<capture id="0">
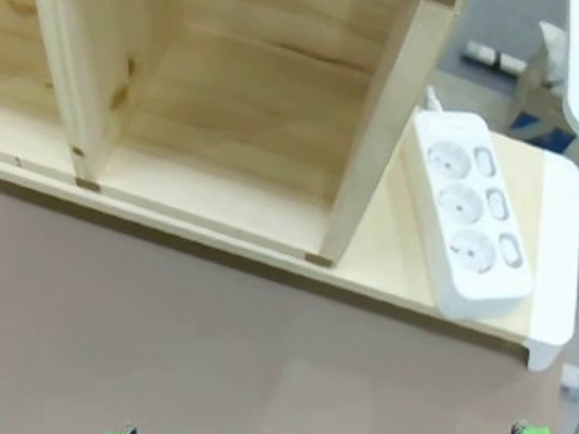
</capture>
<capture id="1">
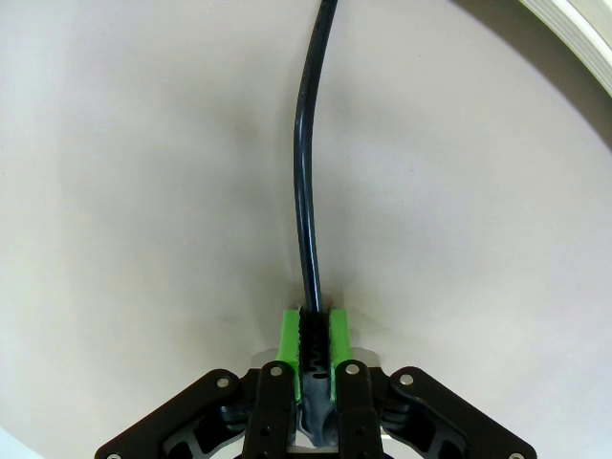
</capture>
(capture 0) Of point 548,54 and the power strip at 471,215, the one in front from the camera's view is the power strip at 471,215.
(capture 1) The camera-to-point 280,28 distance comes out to 124mm.
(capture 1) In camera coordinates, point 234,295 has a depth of 152mm.
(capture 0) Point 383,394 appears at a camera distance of 519mm.
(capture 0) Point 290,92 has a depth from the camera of 567mm.
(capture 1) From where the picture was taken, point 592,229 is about 153mm away.
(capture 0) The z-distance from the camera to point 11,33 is 567mm.
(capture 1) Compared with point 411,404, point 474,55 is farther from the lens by 39mm.
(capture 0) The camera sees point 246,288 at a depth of 548mm.
